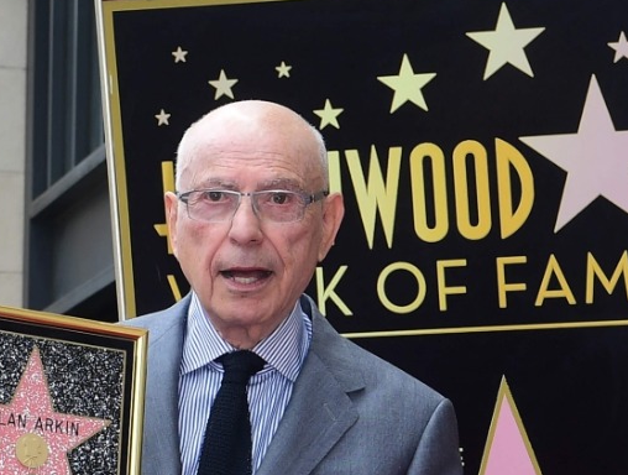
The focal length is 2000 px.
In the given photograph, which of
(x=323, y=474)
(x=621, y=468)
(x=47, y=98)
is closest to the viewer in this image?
(x=323, y=474)

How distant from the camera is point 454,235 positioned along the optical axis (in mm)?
5348

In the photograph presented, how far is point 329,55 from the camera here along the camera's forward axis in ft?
17.7

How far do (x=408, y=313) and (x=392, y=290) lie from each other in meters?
0.08

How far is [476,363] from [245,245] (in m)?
1.49

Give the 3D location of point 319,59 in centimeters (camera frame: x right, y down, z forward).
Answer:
(2, -48, 542)

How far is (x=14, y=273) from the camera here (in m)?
15.9

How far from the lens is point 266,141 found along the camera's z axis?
157 inches

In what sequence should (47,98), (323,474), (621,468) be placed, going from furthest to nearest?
(47,98) > (621,468) > (323,474)

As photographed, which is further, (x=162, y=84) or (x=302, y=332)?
(x=162, y=84)

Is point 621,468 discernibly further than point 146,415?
Yes

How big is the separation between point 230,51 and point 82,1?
9870 mm

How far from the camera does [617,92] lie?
5.20 meters

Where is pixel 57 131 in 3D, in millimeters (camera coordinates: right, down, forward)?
(-2014, -830, 15766)

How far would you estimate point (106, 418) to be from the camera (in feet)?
12.9

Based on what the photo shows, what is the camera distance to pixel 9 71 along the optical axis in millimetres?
16175

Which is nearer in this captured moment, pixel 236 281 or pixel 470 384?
pixel 236 281

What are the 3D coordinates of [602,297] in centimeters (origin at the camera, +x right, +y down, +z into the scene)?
(75, 16, 523)

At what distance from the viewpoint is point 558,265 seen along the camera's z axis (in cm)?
526

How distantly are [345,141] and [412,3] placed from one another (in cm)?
41

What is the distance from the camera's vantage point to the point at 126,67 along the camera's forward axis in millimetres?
5574

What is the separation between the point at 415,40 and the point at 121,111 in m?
0.85

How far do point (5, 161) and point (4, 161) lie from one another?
2cm
